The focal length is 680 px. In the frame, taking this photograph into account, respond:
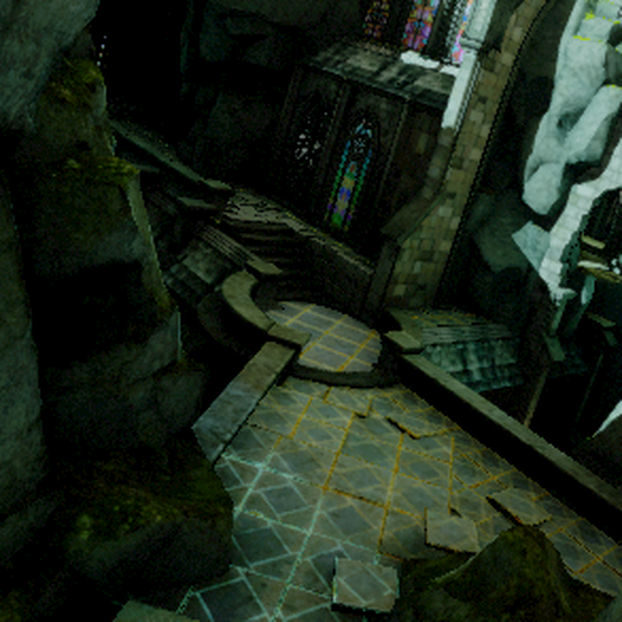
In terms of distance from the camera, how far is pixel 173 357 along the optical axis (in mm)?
11363

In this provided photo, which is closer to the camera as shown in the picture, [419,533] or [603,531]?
[419,533]

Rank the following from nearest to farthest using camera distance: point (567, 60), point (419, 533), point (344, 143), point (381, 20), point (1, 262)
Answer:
point (1, 262) < point (419, 533) < point (567, 60) < point (344, 143) < point (381, 20)

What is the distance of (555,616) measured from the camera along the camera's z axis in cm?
884

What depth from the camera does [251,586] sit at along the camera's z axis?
430 inches

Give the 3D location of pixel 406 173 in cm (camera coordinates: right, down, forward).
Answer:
(334, -482, 2305)

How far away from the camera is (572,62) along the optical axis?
66.7ft

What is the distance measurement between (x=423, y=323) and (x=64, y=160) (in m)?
13.8

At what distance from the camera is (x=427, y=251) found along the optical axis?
875 inches

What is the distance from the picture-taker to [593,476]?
49.2 ft

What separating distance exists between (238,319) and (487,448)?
7039 millimetres

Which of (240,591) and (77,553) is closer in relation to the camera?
(77,553)

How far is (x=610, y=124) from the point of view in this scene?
65.9 feet

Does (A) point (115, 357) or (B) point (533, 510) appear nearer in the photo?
(A) point (115, 357)

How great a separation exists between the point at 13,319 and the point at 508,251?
17617 millimetres

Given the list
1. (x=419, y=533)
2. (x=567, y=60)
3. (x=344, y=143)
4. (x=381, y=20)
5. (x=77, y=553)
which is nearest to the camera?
(x=77, y=553)

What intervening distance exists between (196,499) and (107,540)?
1.67 metres

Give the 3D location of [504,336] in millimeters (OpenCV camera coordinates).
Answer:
(6918, 886, 23752)

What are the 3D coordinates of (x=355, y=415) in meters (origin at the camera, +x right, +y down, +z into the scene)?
(1.16, 2.34, 16.57)

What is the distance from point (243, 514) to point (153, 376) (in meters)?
2.98

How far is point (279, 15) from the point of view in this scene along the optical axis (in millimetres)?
25809

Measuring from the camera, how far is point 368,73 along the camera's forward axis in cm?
2485

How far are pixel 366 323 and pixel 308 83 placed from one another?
10.8 metres
